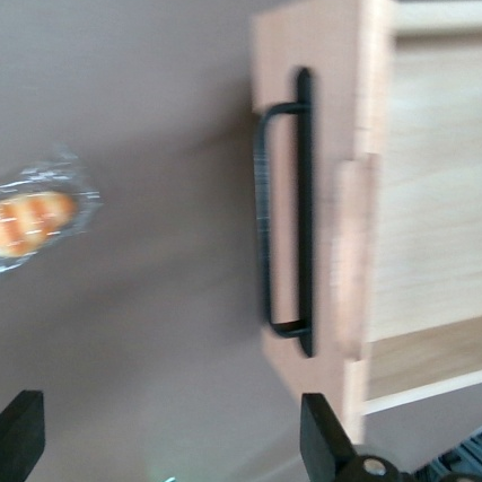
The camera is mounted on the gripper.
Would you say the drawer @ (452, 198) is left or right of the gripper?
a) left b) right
b
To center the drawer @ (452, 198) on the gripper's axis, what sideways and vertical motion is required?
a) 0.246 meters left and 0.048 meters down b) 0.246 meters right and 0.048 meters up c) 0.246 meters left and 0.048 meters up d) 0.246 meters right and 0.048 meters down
b
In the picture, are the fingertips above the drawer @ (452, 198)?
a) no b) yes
a
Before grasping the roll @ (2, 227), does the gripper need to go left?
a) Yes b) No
a
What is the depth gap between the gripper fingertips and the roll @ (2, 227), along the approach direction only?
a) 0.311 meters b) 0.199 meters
a
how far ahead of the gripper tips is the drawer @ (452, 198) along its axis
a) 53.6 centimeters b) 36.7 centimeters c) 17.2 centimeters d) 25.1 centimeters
d
